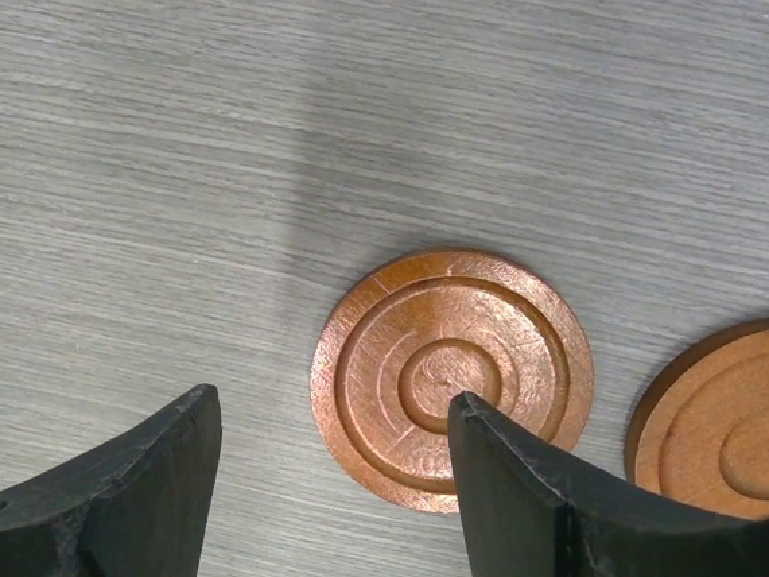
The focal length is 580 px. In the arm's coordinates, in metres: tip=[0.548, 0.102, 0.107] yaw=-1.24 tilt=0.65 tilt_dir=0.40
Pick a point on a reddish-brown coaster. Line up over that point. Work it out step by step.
Reddish-brown coaster: at (453, 324)
Spot straight below the gripper: (347, 332)
Error right in the picture ≈ 0.041 m
Error up in the picture ≈ 0.004 m
Picture right, in the arm's axes = (cos(yaw), sin(yaw)) = (cos(-1.24), sin(-1.24)) = (0.325, -0.946)
Picture up, in the arm's axes = (-sin(yaw), cos(yaw)) = (0.946, 0.325)
Move = error right × picture right + error up × picture up = 0.041 × (0.325, -0.946) + 0.004 × (0.946, 0.325) = (0.017, -0.037) m
Goal = tip + move = (0.548, 0.102) + (0.017, -0.037) = (0.565, 0.065) m
Length of the move = √(0.017² + (-0.037)²) = 0.041 m
Lined up already (within 0.02 m)? 0.041 ≥ 0.02, so no
